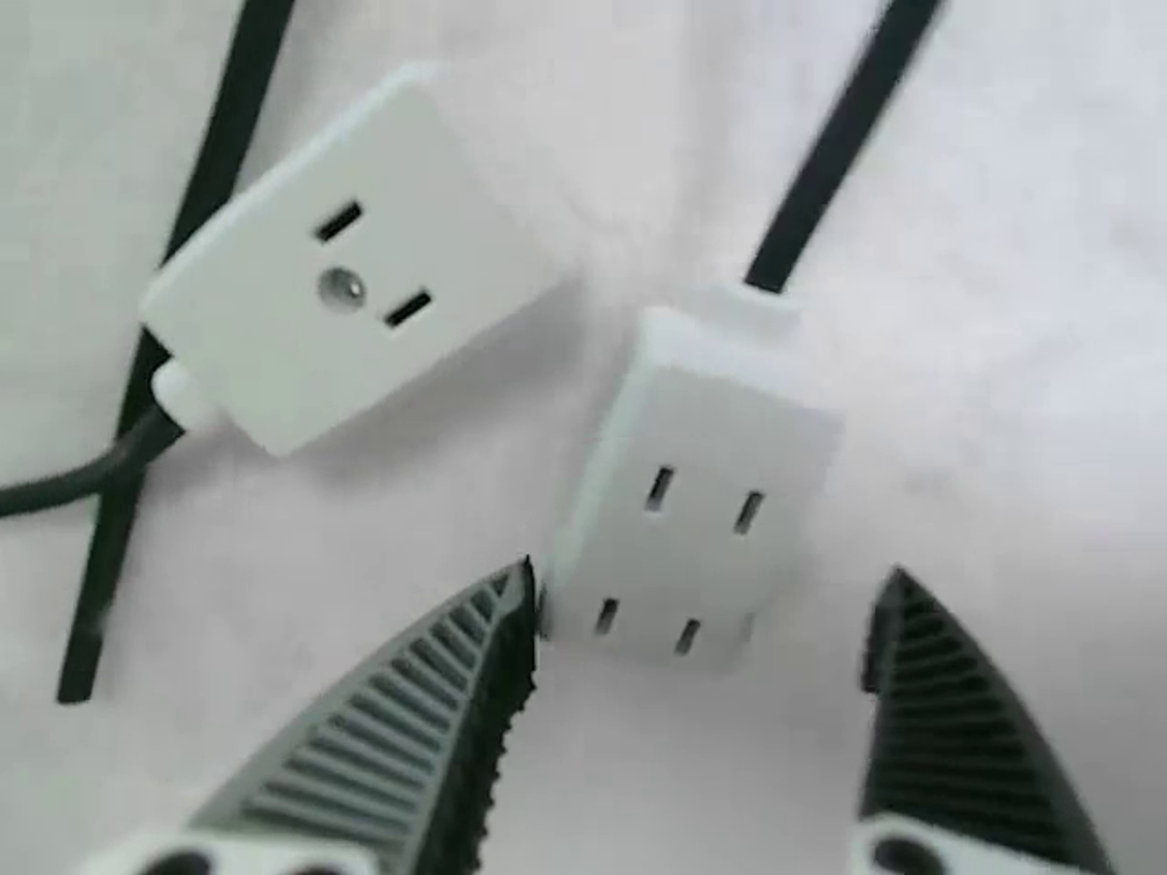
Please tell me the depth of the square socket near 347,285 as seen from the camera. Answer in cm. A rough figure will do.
10 cm
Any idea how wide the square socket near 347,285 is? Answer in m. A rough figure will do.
0.03 m
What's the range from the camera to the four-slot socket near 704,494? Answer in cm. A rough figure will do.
11 cm
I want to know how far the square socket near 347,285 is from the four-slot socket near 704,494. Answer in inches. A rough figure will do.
2 in
